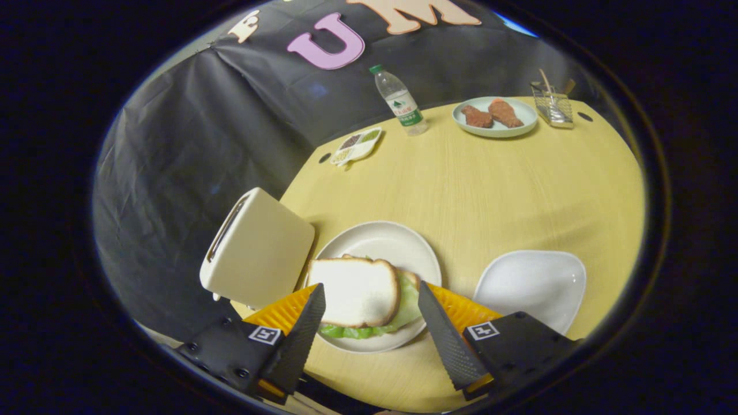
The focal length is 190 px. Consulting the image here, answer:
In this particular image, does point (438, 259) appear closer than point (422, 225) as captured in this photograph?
Yes

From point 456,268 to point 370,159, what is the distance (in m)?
0.363

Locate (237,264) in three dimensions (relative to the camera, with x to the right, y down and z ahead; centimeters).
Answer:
(-20.4, 8.4, 21.9)

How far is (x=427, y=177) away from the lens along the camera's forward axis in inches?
12.87

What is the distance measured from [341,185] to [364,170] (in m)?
0.072

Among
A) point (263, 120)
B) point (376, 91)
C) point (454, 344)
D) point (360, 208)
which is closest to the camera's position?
point (454, 344)

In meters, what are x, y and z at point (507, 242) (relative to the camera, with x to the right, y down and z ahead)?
(0.167, 0.039, 0.192)

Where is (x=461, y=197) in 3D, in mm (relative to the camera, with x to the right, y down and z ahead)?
(134, -31, 267)

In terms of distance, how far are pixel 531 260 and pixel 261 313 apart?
257 mm

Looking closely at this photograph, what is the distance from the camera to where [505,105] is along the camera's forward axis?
0.952ft

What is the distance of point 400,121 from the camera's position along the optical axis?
0.405m

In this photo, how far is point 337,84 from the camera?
1.844 feet

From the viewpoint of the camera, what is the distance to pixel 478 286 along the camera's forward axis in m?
0.175

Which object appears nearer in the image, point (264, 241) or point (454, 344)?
point (454, 344)

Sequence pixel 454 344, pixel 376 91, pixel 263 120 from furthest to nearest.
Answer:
pixel 263 120 → pixel 376 91 → pixel 454 344

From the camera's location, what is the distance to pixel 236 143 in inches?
24.86

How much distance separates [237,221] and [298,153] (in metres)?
0.741

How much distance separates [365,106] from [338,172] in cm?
39.8

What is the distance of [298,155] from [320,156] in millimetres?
259

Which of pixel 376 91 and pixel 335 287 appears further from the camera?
pixel 376 91

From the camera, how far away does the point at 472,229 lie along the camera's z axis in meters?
0.229

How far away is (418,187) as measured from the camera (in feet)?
1.066

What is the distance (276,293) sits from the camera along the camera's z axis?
268mm
